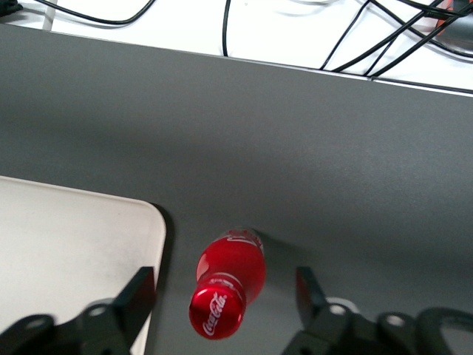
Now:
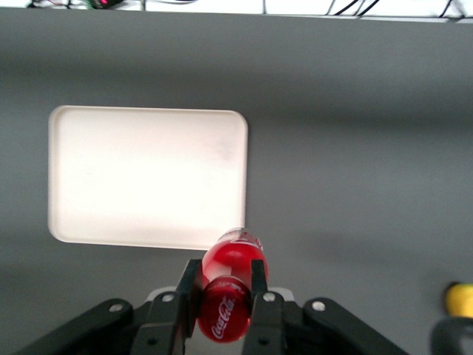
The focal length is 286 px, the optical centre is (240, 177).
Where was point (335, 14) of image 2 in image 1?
[336, 70]
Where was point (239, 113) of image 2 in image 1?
[156, 207]
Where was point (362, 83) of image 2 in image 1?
[369, 185]
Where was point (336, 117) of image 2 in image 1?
[321, 235]
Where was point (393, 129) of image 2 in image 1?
[417, 270]
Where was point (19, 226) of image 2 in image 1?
out of view
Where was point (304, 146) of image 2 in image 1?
hidden
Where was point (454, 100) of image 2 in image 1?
out of view
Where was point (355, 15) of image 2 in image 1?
[366, 75]
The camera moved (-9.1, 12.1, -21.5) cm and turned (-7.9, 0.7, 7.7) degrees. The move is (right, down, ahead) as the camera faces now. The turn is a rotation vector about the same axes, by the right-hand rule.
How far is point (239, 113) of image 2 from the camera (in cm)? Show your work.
In image 1: (156, 207)
Lens distortion: small
Corrected for the turn = (156, 207) rotated by (7.9, -0.7, -7.7) degrees = (155, 179)
Shift in x = 155 − 239 = -84 px
Pixels from centre = 155 − 240 = -85 px
Depth = (focal length × move right − pixels from centre × move ahead) / shift = (286 × (-9.1) − (-85) × (-21.5)) / (-84) = (-2602.6 − 1827.5) / (-84) = -4430.1 / (-84) = 52.7 cm
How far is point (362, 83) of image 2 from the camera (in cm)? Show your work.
In image 1: (369, 185)
Lens distortion: small
Corrected for the turn = (369, 185) rotated by (7.9, -0.7, -7.7) degrees = (363, 128)
Shift in y = 128 − 83 = 45 px
Pixels from centre = 128 − 177 = -49 px
Depth = (focal length × move down − pixels from centre × move ahead) / shift = (286 × 12.1 − (-49) × (-21.5)) / 45 = (3460.6 − 1053.5) / 45 = 2407.1 / 45 = 53.5 cm
